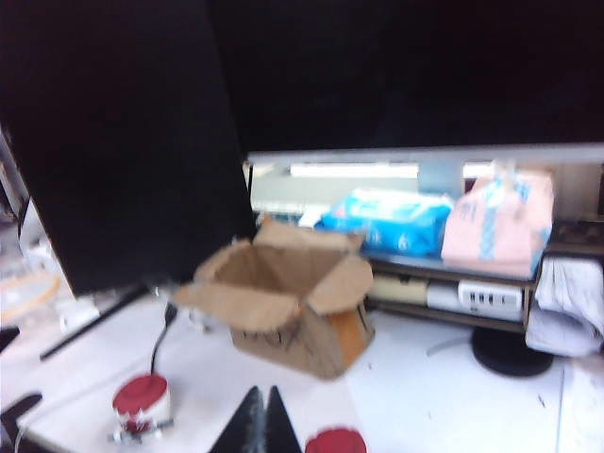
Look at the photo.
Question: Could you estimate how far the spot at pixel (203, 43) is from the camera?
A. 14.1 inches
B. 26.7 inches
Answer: B

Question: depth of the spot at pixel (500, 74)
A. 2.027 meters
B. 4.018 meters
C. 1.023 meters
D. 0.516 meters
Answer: D

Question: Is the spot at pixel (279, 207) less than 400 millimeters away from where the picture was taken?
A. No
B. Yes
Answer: A

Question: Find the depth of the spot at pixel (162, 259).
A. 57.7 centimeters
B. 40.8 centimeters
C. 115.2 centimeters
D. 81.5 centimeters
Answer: D

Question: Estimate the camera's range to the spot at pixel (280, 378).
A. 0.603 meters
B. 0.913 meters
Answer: A

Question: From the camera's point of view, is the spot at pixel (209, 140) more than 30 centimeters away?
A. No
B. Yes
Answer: B

